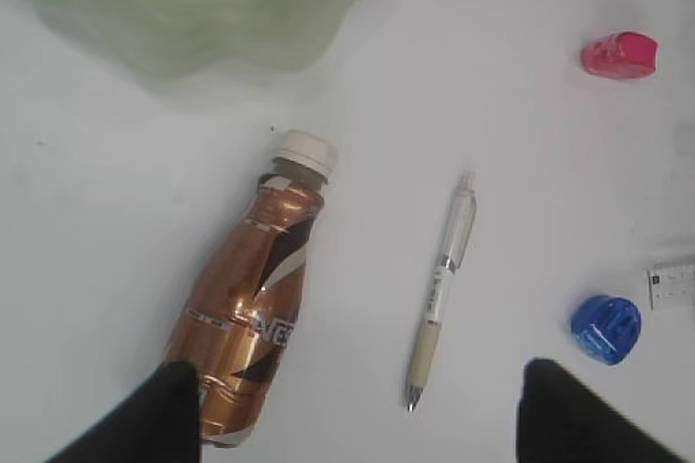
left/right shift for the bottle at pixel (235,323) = Left by 0.058 m.
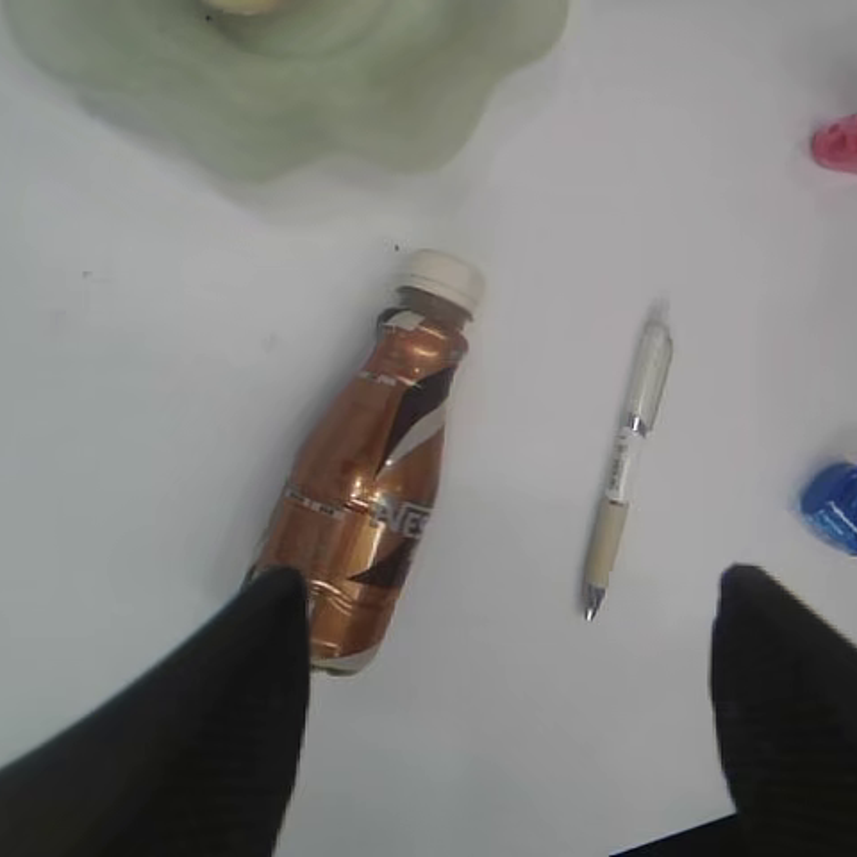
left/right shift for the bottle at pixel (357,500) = Left by 0.054 m.
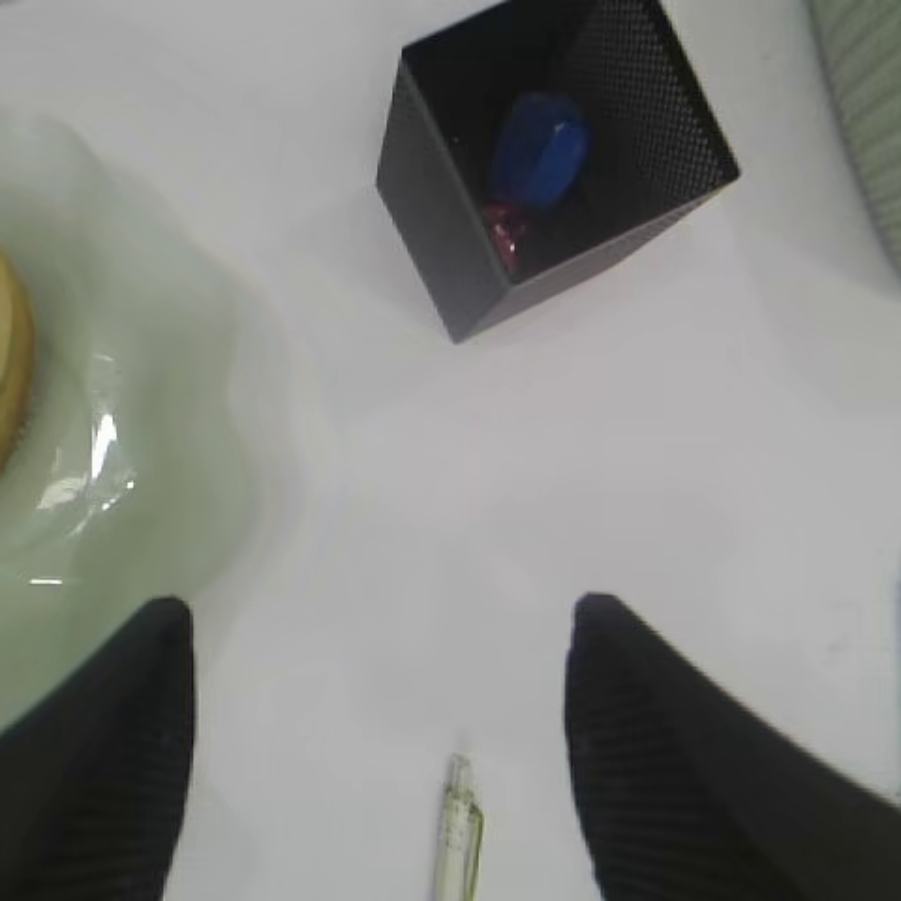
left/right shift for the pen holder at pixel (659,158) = Right by 0.086 m.
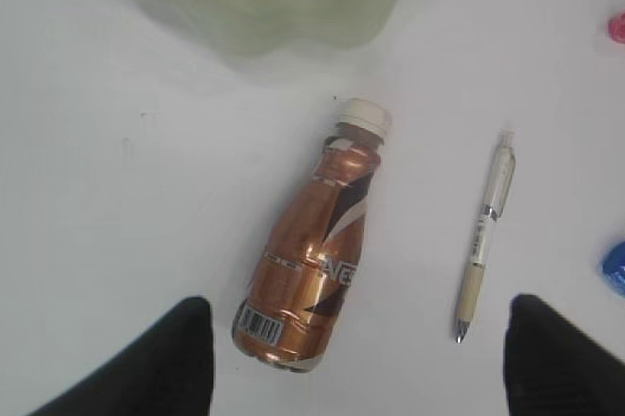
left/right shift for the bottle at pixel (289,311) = Left by 0.037 m.
